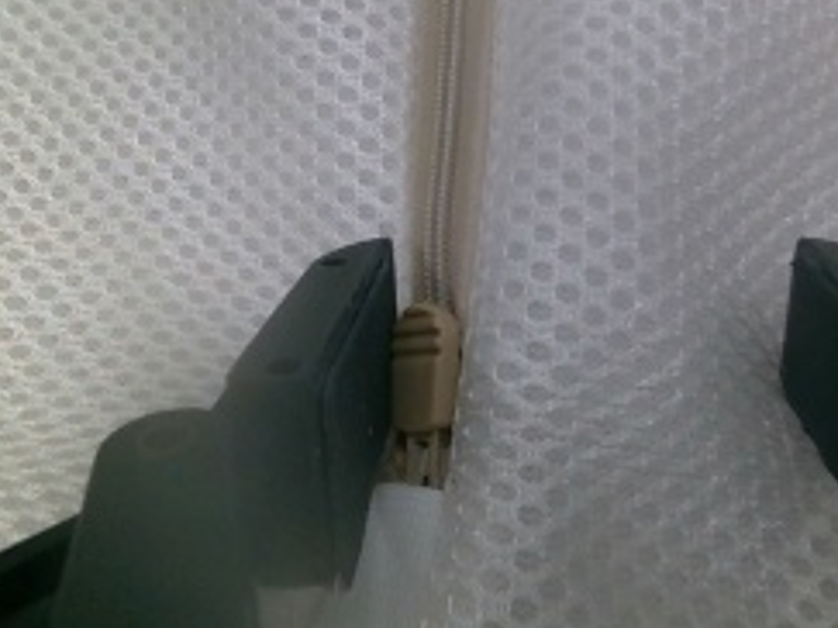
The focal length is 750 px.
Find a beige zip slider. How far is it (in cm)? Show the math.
Location: (429, 332)
Edges: (427, 305), (427, 484)
Apparent span = 484 - 305 = 179 px
Real span ≈ 2.3 cm
Depth = focal length · real span / apparent span = 750 · 2.3 / 179 = 9.6 cm
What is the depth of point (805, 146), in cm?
12.3
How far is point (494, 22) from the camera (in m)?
0.124
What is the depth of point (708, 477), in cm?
9.4
